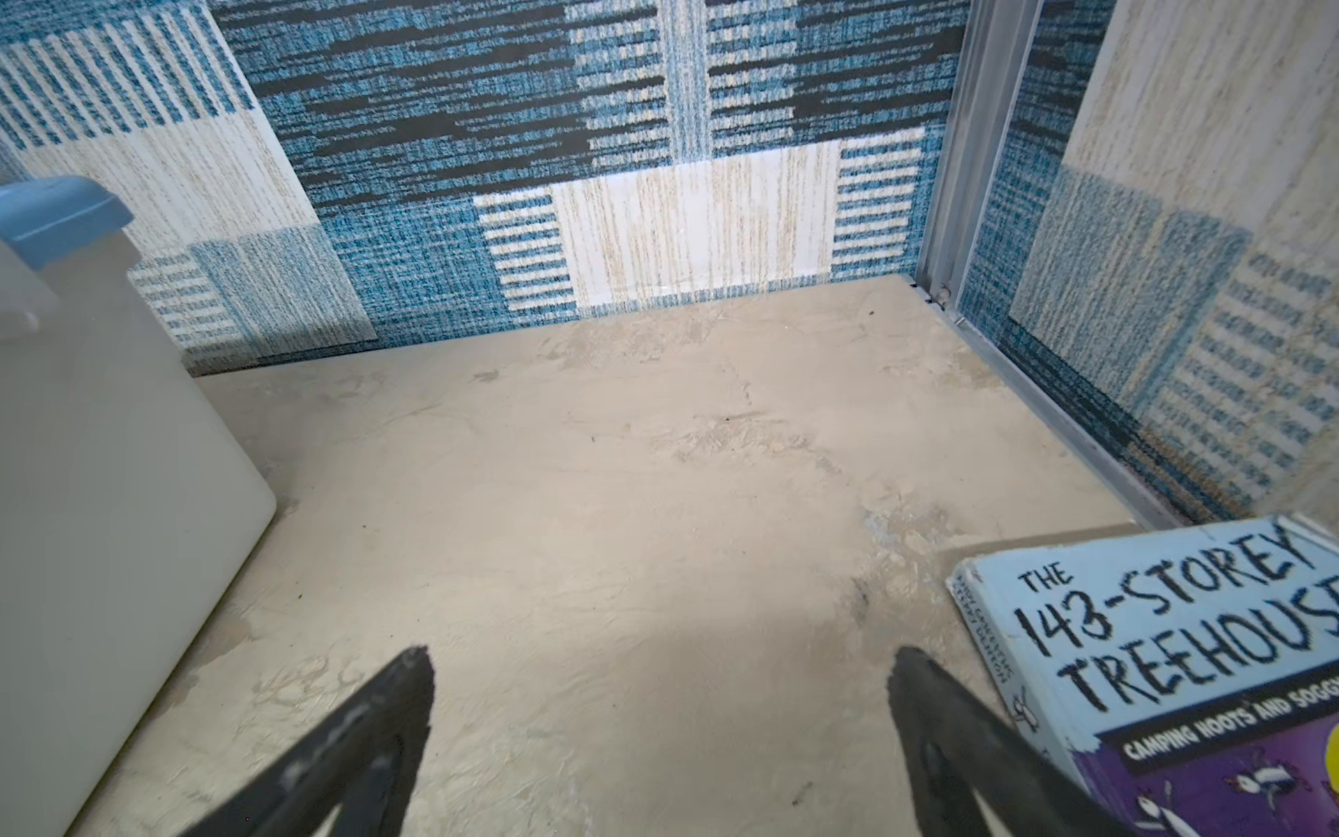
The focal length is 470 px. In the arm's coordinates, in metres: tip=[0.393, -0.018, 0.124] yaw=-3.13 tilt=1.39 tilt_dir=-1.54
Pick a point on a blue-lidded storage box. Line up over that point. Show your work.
Blue-lidded storage box: pixel (107, 436)
Spot straight below the gripper: below the picture
Error right in the picture ≈ -0.255 m
Error up in the picture ≈ 0.124 m
Picture right, in the arm's axes = (cos(yaw), sin(yaw)) = (cos(-3.13), sin(-3.13)) = (-1.000, -0.012)
Picture up, in the arm's axes = (-sin(yaw), cos(yaw)) = (0.012, -1.000)
Move = error right × picture right + error up × picture up = -0.255 × (-1.000, -0.012) + 0.124 × (0.012, -1.000) = (0.256, -0.121) m
Target = tip + move = (0.393, -0.018) + (0.256, -0.121) = (0.649, -0.139) m
Distance to move = √(0.256² + (-0.121)²) = 0.283 m
Lined up before moving (within 0.02 m)? 0.283 ≥ 0.02, so no
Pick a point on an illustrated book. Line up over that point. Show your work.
Illustrated book: pixel (1172, 652)
Spot straight below the gripper: below the picture
Error right in the picture ≈ 0.170 m
Error up in the picture ≈ 0.037 m
Picture right, in the arm's axes = (cos(yaw), sin(yaw)) = (cos(-3.13), sin(-3.13)) = (-1.000, -0.012)
Picture up, in the arm's axes = (-sin(yaw), cos(yaw)) = (0.012, -1.000)
Move = error right × picture right + error up × picture up = 0.170 × (-1.000, -0.012) + 0.037 × (0.012, -1.000) = (-0.170, -0.039) m
Target = tip + move = (0.393, -0.018) + (-0.170, -0.039) = (0.223, -0.057) m
Distance to move = √((-0.170)² + (-0.039)²) = 0.174 m
Lined up before moving (within 0.02 m)? 0.174 ≥ 0.02, so no
